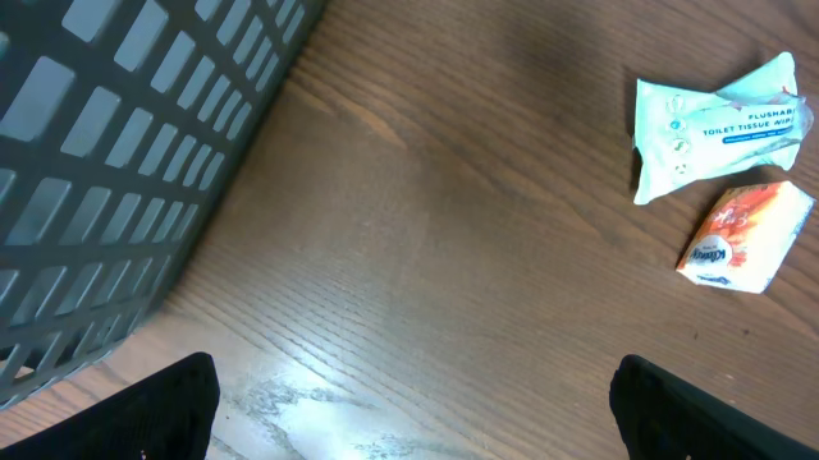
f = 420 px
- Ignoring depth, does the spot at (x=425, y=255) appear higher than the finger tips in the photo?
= yes
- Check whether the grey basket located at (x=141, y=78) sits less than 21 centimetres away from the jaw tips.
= yes
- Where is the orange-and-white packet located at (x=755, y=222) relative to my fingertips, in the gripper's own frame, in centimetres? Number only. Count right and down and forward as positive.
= (22.2, 4.0, 17.1)
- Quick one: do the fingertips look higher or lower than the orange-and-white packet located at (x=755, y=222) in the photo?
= lower
